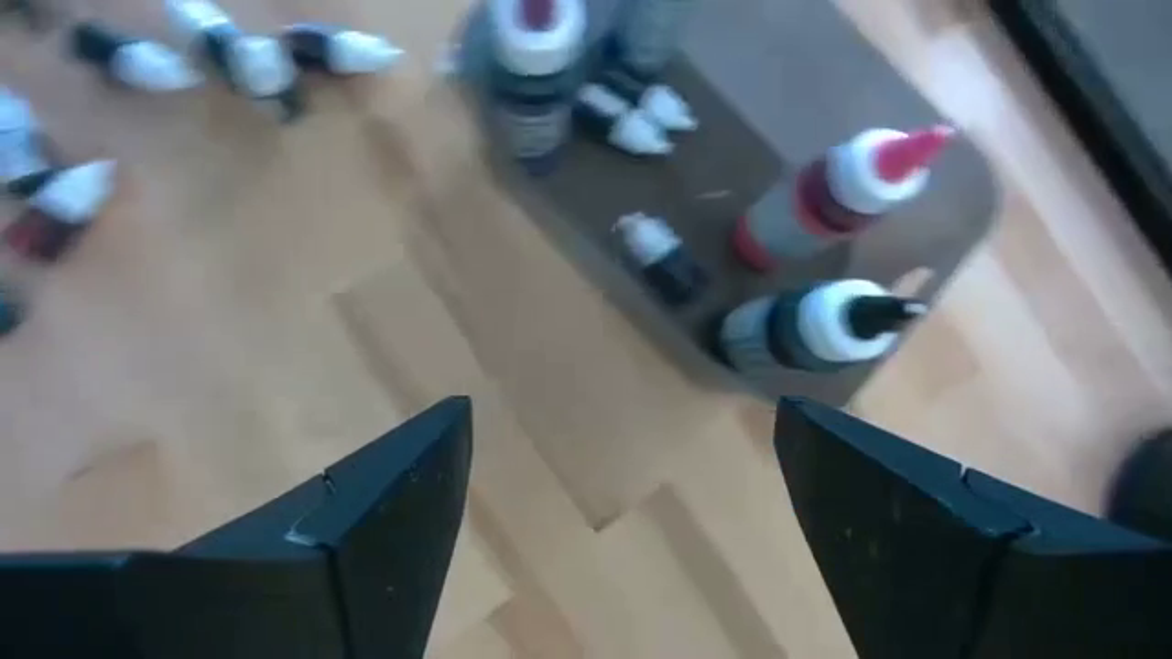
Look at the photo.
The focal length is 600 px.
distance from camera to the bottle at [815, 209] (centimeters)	23.0
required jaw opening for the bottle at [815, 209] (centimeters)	3.1
